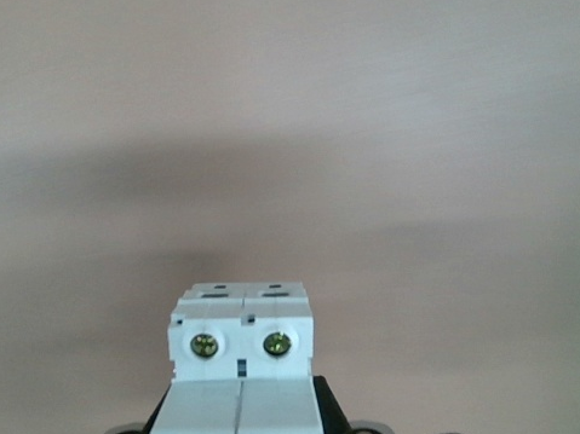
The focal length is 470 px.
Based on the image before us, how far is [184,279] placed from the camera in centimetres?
24.0

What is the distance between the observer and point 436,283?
0.791ft

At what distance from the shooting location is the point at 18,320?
0.801 ft

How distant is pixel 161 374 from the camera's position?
0.250m

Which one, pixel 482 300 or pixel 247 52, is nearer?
pixel 247 52

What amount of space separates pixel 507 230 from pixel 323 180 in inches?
3.78

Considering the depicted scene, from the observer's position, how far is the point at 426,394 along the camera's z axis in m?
0.253

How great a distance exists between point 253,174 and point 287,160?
18 mm

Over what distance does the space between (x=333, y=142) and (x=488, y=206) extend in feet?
0.275

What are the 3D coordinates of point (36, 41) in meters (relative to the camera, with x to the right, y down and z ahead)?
(-0.120, -0.083, 0.219)

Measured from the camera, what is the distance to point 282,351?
12.2cm

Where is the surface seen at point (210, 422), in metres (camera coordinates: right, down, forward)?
(-0.018, 0.046, 0.103)

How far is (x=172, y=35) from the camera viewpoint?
219mm

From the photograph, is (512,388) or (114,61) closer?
(114,61)

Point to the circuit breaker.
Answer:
[240, 391]

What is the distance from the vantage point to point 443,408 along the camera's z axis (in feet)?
0.833

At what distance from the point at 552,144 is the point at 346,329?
137 millimetres

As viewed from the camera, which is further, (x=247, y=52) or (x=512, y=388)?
(x=512, y=388)
